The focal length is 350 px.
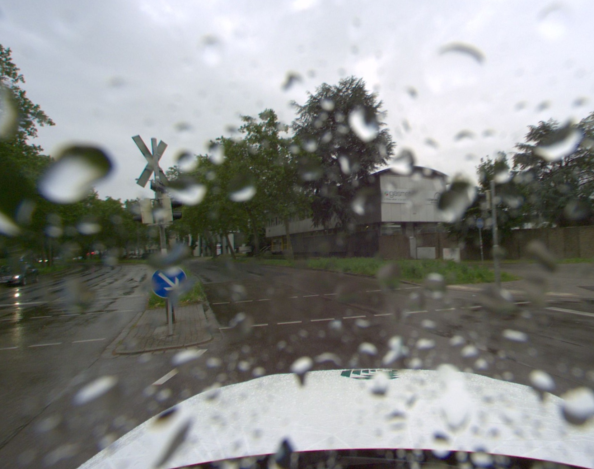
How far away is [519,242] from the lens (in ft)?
79.3

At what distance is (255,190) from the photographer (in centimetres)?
2980

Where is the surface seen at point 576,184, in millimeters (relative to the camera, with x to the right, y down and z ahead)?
(35454, -6353, 38375)

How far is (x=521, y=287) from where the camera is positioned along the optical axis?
993cm

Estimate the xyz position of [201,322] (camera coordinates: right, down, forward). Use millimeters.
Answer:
(-1694, 1622, 6944)

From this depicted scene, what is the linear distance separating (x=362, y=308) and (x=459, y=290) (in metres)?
3.72

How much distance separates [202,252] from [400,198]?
3060 cm

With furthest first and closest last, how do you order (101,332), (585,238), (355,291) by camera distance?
(585,238)
(355,291)
(101,332)

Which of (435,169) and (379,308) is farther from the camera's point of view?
(435,169)

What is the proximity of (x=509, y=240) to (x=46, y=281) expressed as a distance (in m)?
27.5

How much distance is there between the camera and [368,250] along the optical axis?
37.6 meters

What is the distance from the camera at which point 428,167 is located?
3616 cm

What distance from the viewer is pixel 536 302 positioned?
738cm

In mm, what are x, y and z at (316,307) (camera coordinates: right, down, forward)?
(556, 1857, 9033)

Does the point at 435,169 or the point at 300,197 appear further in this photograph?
the point at 435,169

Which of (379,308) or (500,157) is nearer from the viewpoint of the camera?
(379,308)

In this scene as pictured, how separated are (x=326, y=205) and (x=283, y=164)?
6.33 meters

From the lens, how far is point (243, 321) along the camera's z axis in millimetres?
7100

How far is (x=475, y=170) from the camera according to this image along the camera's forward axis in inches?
926

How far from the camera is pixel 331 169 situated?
32700mm

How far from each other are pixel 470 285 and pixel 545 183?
4022 cm

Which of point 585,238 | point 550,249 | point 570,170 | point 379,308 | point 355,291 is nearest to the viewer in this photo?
point 379,308

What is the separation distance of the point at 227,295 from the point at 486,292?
7.18m
